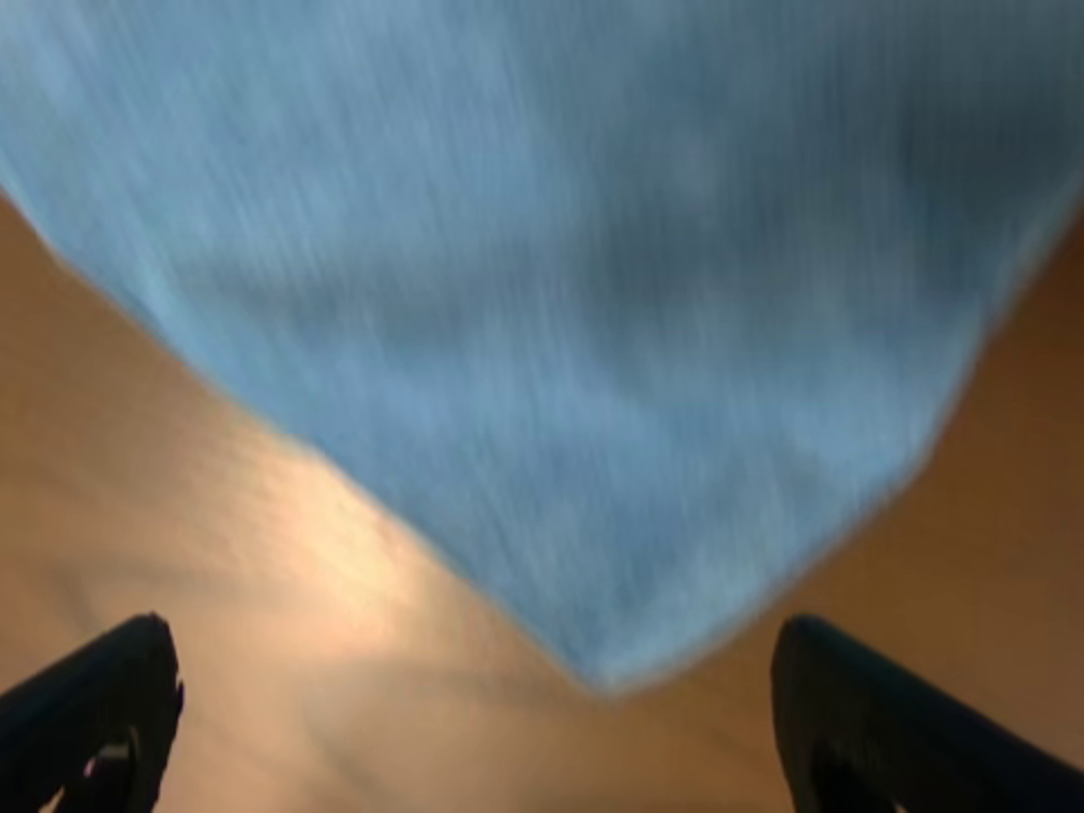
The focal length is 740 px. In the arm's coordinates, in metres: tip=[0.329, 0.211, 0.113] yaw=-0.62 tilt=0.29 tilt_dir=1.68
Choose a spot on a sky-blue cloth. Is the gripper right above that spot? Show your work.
Sky-blue cloth: at (592, 251)
Where the gripper would land: (549, 435)
Offset right in the image ≈ 0.010 m
Offset up in the image ≈ 0.053 m
Image right, in the arm's axes = (cos(yaw), sin(yaw)) = (cos(-0.62), sin(-0.62)) = (0.814, -0.581)
Image up, in the arm's axes = (-sin(yaw), cos(yaw)) = (0.581, 0.814)
Move = offset right · image right + offset up · image up = 0.010 · (0.814, -0.581) + 0.053 · (0.581, 0.814) = (0.039, 0.037) m
Goal = tip + move = (0.329, 0.211) + (0.039, 0.037) = (0.368, 0.248) m
Length of the move = √(0.039² + 0.037²) = 0.054 m
Lined up (within 0.02 m)? 0.054 ≥ 0.02, so no
